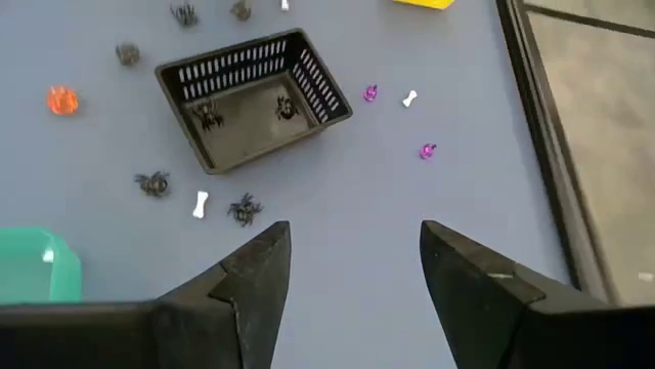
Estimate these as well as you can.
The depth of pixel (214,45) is 37 cm.
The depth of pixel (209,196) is 32 cm.
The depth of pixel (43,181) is 29 cm.
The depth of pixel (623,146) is 184 cm.
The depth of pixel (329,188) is 36 cm.
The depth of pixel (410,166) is 40 cm.
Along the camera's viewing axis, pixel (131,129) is 32 cm out.
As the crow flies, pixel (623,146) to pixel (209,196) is 234 cm.
